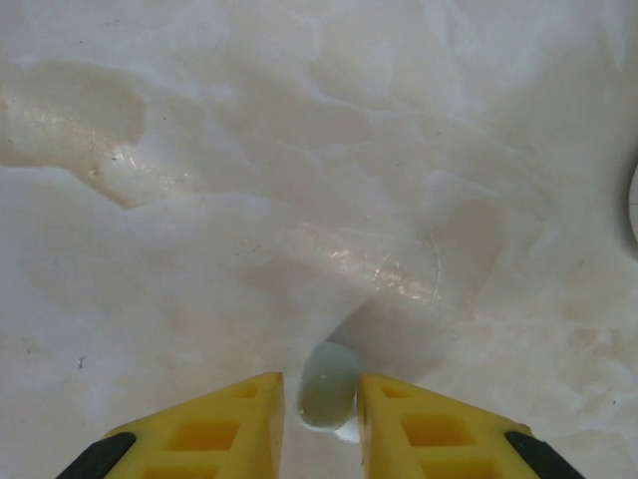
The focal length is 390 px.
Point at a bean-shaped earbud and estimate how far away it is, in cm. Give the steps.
Pixel: (327, 384)
Endpoints: (321, 429), (335, 343)
Size in the image = √((335 − 321)² + (429 − 343)²) = 87 px
Real size ≈ 2.2 cm
Depth = focal length × real size / size in the image = 390 × 2.2 / 87 = 9.9 cm
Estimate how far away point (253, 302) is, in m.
0.099
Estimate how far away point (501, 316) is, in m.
0.112
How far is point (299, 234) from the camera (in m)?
0.099
